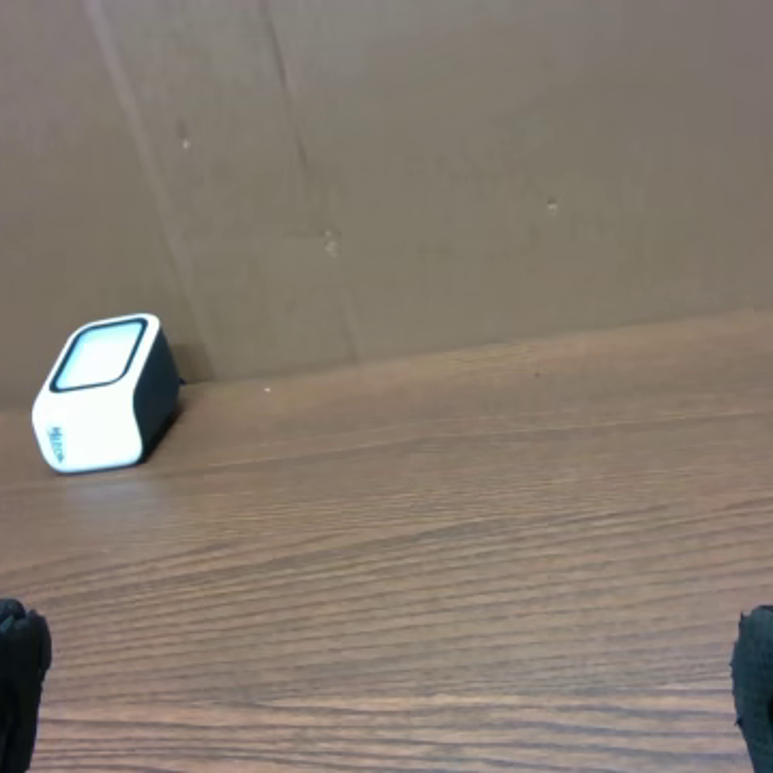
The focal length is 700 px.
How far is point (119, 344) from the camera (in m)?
0.593
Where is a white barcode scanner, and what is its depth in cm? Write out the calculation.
Position in the image: (106, 406)
Endpoints: (34, 409), (179, 380)
Apparent size = √((179 - 34)² + (409 - 380)²) = 148 px
Physical size ≈ 12.0 cm
Depth = focal length · physical size / apparent size = 700 · 12.0 / 148 = 56.8 cm
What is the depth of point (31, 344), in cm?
71.2
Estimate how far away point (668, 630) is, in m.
0.310
